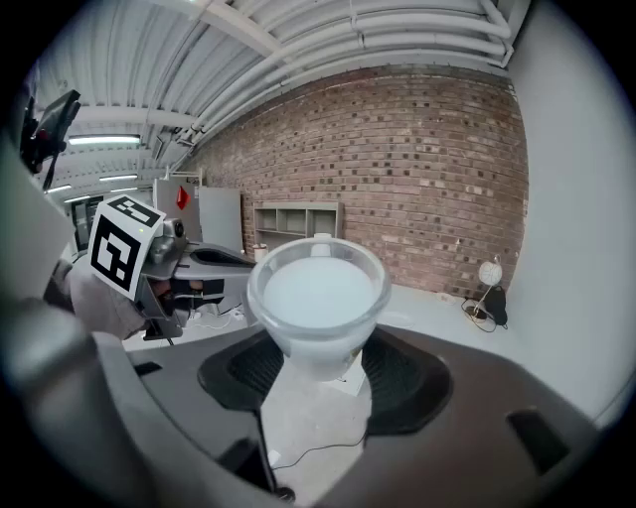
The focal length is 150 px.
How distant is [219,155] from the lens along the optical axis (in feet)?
5.598

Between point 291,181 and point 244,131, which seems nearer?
point 291,181

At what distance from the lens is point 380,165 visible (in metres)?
0.919

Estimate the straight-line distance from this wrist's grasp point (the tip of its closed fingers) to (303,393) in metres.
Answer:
1.183

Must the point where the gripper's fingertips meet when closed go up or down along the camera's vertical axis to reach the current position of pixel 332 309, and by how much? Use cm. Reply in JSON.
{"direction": "up", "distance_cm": 3.1}

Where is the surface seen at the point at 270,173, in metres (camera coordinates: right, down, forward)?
(-0.523, -0.806, 1.354)

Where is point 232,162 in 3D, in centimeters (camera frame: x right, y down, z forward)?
(-117.8, -118.4, 159.5)

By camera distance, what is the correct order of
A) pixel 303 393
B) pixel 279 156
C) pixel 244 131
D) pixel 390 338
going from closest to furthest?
pixel 390 338
pixel 303 393
pixel 279 156
pixel 244 131

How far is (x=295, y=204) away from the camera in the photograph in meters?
1.152

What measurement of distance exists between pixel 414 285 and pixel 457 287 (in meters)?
0.322

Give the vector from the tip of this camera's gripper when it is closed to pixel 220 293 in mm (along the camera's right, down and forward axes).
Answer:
(-104, -10, 35)

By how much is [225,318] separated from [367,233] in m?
1.749

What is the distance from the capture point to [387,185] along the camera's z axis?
0.936 m

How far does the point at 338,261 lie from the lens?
77mm

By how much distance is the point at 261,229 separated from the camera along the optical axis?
4.527 feet

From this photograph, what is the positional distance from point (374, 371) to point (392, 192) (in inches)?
42.58

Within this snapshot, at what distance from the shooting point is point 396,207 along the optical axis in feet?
3.110

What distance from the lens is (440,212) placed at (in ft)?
2.686

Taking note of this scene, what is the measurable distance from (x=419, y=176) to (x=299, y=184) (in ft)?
3.094

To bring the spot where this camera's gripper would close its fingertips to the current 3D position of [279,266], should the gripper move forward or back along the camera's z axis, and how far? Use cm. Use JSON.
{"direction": "back", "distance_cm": 3.1}

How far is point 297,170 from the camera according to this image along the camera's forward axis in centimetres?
121.4

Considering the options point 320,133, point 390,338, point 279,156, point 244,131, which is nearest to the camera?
point 390,338

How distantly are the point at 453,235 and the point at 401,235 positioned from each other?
35.5 centimetres

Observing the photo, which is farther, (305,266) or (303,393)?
(303,393)

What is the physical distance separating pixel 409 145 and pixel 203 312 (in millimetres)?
2610

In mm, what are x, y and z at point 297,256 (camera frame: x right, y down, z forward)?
(-14, 2, 79)

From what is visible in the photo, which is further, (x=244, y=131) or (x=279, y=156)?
(x=244, y=131)
